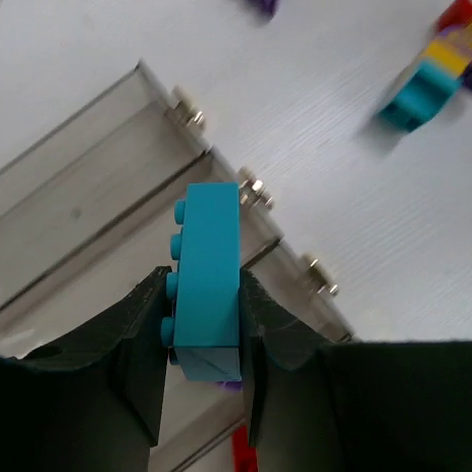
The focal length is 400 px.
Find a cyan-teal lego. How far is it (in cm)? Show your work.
Pixel: (424, 95)
Edge pixels: (397, 127), (443, 71)
Apparent size = sqrt((443 - 397)**2 + (127 - 71)**2) = 72 px
Real size ~ 5.2 cm
Distance = focal length * real size / apparent size = 400 * 5.2 / 72 = 28.9 cm
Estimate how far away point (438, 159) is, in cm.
33.9
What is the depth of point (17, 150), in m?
0.336
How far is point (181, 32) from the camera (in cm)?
34.5
